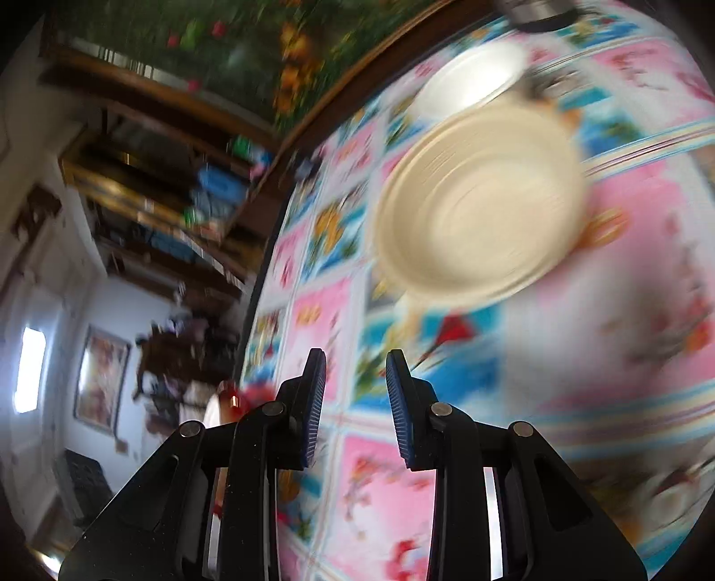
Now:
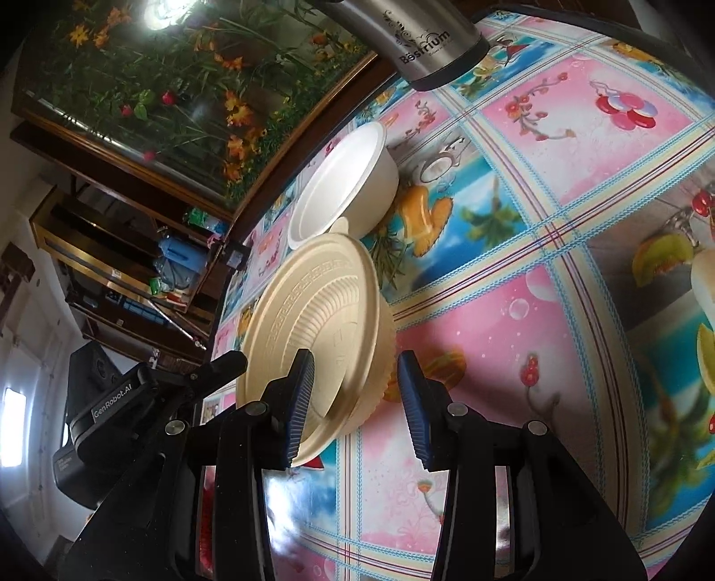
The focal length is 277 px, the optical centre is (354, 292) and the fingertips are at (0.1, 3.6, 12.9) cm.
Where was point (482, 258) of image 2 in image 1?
[620, 149]
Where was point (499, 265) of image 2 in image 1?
[635, 154]
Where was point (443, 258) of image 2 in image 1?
[586, 145]
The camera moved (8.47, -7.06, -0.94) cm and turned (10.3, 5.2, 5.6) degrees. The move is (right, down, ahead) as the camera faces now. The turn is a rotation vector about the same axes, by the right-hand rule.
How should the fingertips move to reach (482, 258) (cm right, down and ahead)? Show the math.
Match in image 1: (620, 149)
Lens distortion: too large to triangulate
Depth by eye ≈ 13.2 cm
Right of the camera ≈ 6.7 cm
Down from the camera ≈ -1.8 cm
Offset = (right, down, depth) - fingertips = (6.7, -1.8, 13.2) - (0.1, 3.6, 12.9) = (6.6, -5.4, 0.3) cm
Is that point where the fingertips would close? no
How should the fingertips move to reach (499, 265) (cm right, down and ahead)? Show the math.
Match in image 1: (635, 154)
Lens distortion: too large to triangulate
Depth by eye ≈ 12.3 cm
Right of the camera ≈ 7.2 cm
Down from the camera ≈ -1.3 cm
Offset = (right, down, depth) - fingertips = (7.2, -1.3, 12.3) - (0.1, 3.6, 12.9) = (7.1, -4.9, -0.6) cm
Is that point where the fingertips would close? no
